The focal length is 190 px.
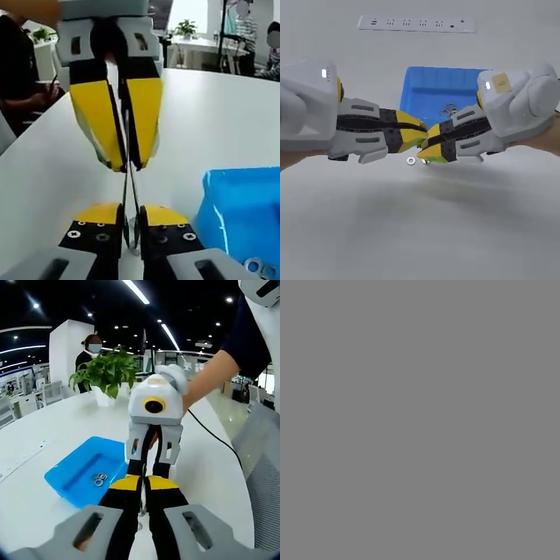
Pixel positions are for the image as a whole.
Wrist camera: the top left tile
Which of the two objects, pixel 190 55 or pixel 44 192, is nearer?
pixel 44 192

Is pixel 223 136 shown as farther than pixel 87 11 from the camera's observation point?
Yes

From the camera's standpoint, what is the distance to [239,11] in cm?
134.4

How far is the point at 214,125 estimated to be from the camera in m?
0.316

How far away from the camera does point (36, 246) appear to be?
0.429 ft

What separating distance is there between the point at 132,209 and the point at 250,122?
294 mm

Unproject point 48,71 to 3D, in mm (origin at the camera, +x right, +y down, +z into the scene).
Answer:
(-1653, -1205, 2934)

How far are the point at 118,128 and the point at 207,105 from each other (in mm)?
350

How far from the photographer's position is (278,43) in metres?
1.367

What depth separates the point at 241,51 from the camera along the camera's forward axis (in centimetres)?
181.5

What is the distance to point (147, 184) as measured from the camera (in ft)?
0.680

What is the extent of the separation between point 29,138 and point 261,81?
30.64 inches

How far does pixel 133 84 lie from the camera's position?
0.098 meters

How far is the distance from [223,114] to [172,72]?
1.092 feet

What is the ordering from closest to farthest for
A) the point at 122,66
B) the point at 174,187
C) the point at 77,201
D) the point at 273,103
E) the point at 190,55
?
the point at 122,66 → the point at 77,201 → the point at 174,187 → the point at 273,103 → the point at 190,55

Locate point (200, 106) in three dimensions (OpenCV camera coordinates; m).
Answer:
(0.133, -0.071, 0.385)

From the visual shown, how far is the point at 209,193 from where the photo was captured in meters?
0.134
